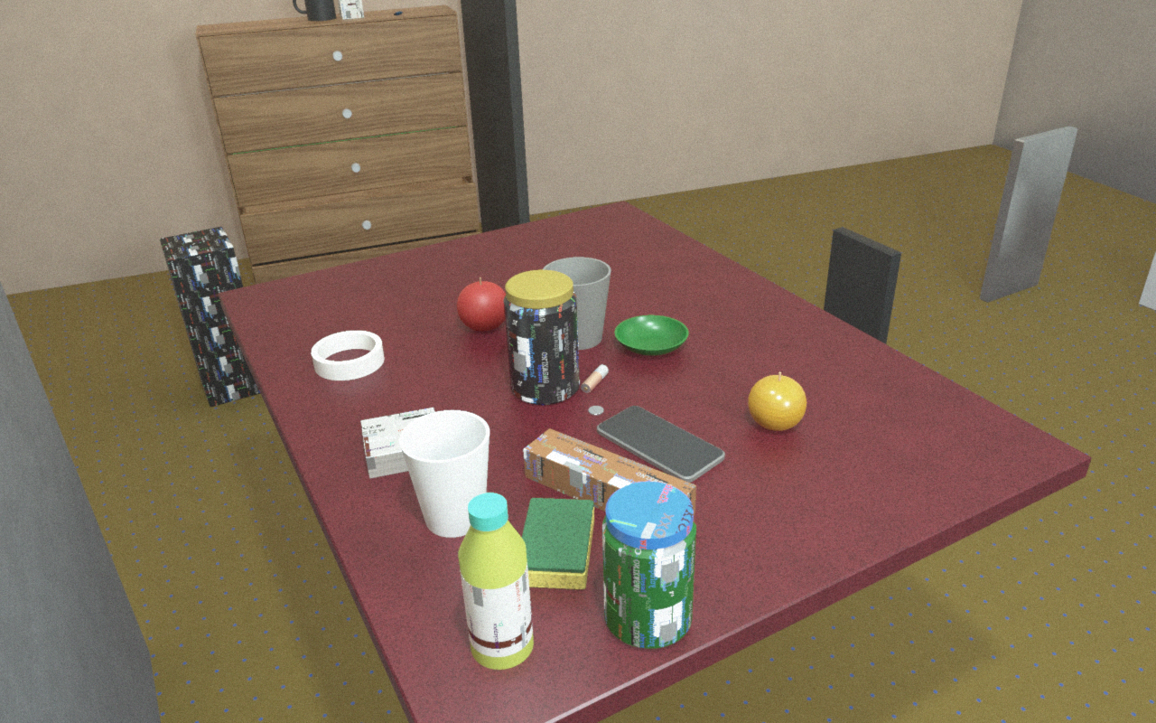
camera depth of the battery seen at <594, 379> = 1.1 metres
camera depth of the bowl seen at <651, 334> = 1.2 metres
camera depth of the jar seen at <542, 336> = 1.0 metres
camera depth of the surface at <1017, 234> = 2.6 metres
camera depth of the surface at <61, 91> = 2.8 metres
